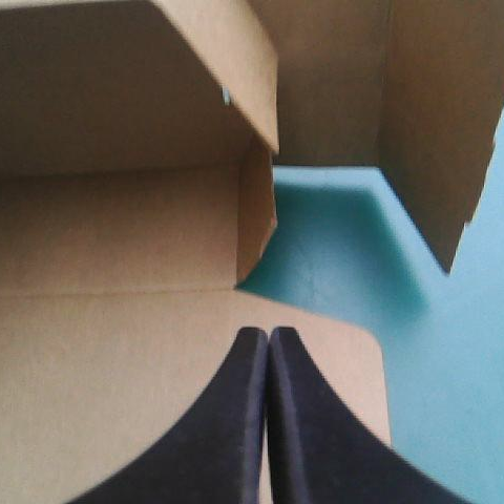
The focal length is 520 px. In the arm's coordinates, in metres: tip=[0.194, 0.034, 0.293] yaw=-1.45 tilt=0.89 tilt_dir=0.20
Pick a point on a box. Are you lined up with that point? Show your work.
Box: at (165, 196)
Going straight down, the gripper lands at: (294, 466)
Gap right in the picture ≈ -0.097 m
Gap up in the picture ≈ 0.190 m
Picture right, in the arm's axes = (cos(yaw), sin(yaw)) = (cos(-1.45), sin(-1.45)) = (0.121, -0.993)
Picture up, in the arm's axes = (-sin(yaw), cos(yaw)) = (0.993, 0.121)
Move = gap right × picture right + gap up × picture up = -0.097 × (0.121, -0.993) + 0.190 × (0.993, 0.121) = (0.177, 0.119) m
Target = tip + move = (0.194, 0.034) + (0.177, 0.119) = (0.371, 0.153) m
Distance to move = √(0.177² + 0.119²) = 0.213 m
Lined up (within 0.02 m)? 0.213 ≥ 0.02, so no
